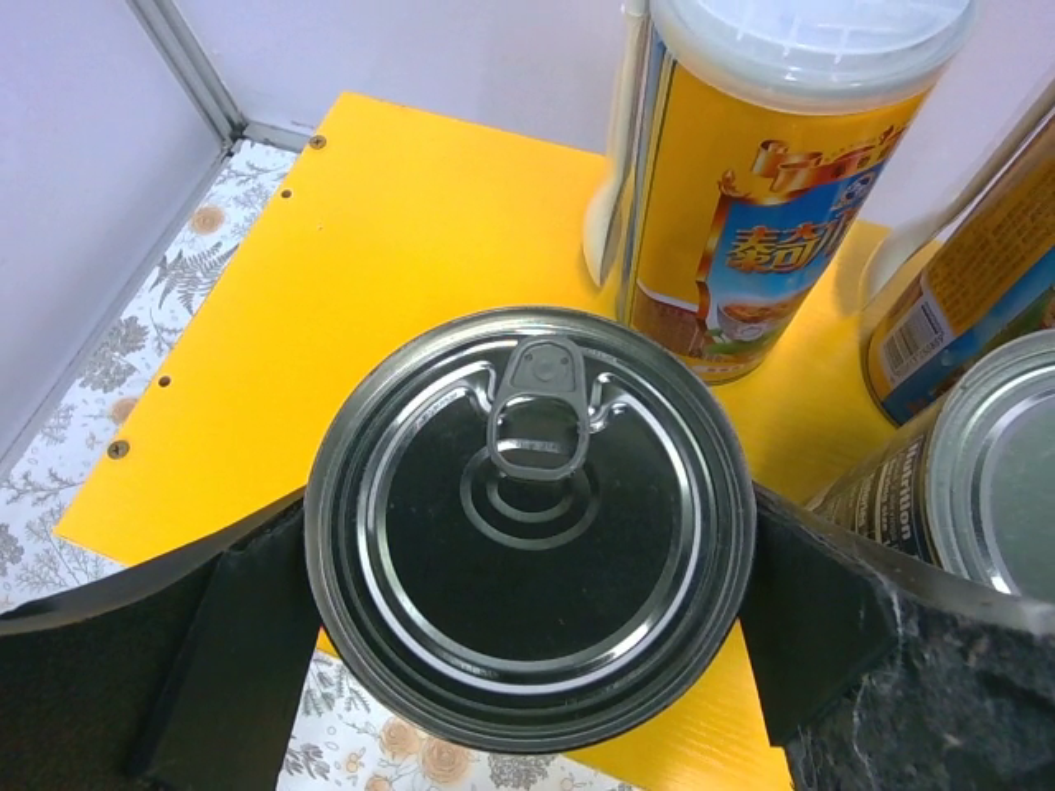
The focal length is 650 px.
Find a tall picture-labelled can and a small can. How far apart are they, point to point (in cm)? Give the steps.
Tall picture-labelled can: at (778, 106), depth ≈ 12.8 cm
Small can: at (529, 501), depth ≈ 11.0 cm
Difference across the image ≈ 9.1 cm
Depth difference = 12.8 - 11.0 = 1.8 cm
Straight-line distance = sqrt(difference across the image^2 + depth difference^2) = sqrt(9.1^2 + 1.8^2) = 9.3 cm
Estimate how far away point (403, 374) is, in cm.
11.6
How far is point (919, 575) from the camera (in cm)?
8.4
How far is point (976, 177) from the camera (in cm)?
18.4
